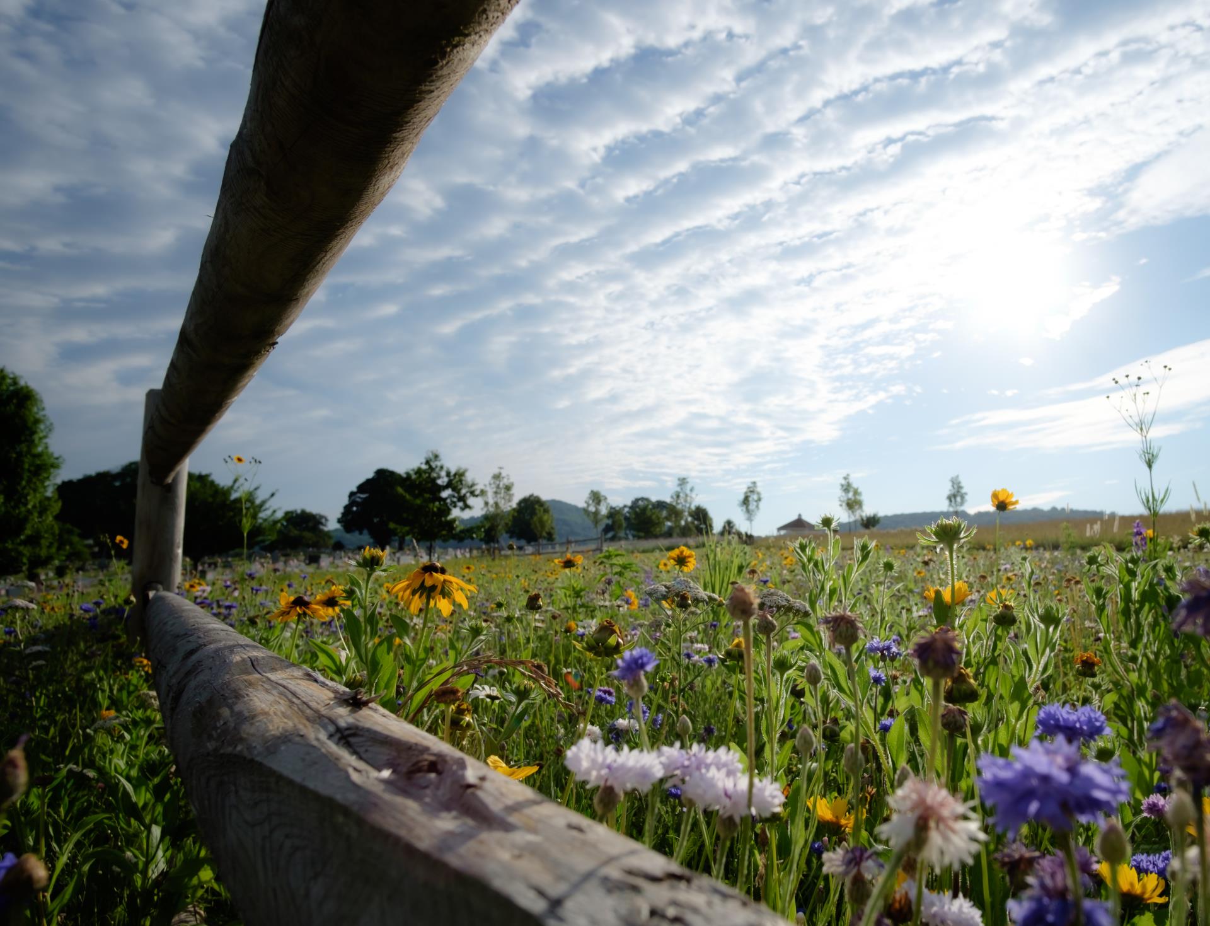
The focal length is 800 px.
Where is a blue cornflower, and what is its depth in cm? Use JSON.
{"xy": [1050, 786], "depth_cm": 25.4}
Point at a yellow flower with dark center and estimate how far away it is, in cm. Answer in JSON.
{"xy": [432, 590], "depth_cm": 59.6}
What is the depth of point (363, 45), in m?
0.335
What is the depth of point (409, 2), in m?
0.318
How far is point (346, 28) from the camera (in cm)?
33.2
